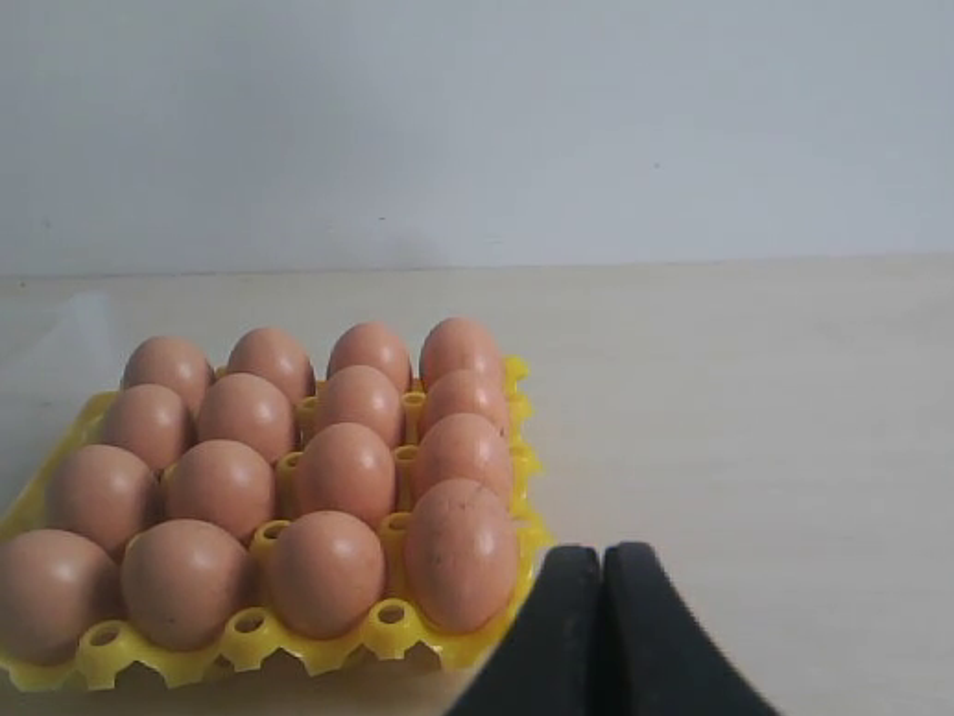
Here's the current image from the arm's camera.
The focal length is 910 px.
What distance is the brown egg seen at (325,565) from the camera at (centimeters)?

Approximately 32.2 cm

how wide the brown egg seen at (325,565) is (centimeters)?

Approximately 4.1 cm

